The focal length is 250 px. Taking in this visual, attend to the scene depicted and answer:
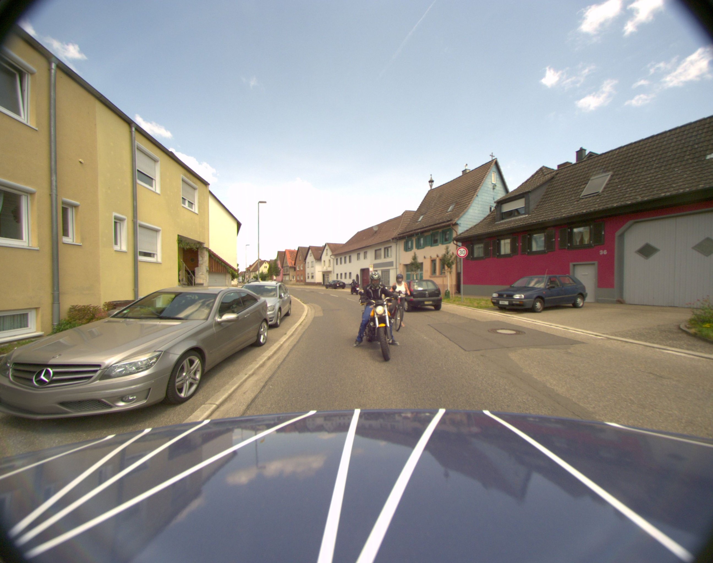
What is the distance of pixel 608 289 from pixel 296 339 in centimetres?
1425

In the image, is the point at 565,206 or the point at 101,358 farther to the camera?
the point at 565,206

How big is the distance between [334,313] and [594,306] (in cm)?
1205

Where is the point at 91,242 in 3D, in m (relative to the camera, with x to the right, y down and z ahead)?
(-7.49, -1.18, 7.04)

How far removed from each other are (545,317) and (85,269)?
47.8 ft

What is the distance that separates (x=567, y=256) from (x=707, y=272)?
14.8ft

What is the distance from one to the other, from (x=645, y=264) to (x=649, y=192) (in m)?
3.02

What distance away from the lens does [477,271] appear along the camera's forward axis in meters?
18.5

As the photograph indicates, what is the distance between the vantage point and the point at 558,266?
13.6 metres

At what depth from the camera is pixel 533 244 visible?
14.9 meters

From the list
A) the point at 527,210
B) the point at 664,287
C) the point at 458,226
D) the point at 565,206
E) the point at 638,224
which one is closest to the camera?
the point at 664,287

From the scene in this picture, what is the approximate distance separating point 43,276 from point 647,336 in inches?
573

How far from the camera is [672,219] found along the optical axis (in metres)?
10.1

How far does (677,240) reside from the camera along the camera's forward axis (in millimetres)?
9946

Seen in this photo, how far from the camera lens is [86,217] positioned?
6.91 meters

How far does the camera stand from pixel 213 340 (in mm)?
3905

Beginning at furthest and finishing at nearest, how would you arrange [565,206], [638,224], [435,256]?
[435,256] → [565,206] → [638,224]

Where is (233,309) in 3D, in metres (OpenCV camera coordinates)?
(-2.41, 0.48, 4.85)

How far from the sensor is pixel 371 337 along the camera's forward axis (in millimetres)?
5156

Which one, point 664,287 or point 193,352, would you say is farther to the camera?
point 664,287

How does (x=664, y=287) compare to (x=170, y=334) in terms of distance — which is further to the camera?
(x=664, y=287)

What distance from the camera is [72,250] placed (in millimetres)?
6517

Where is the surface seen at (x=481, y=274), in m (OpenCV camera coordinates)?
(9.01, -0.71, 18.21)
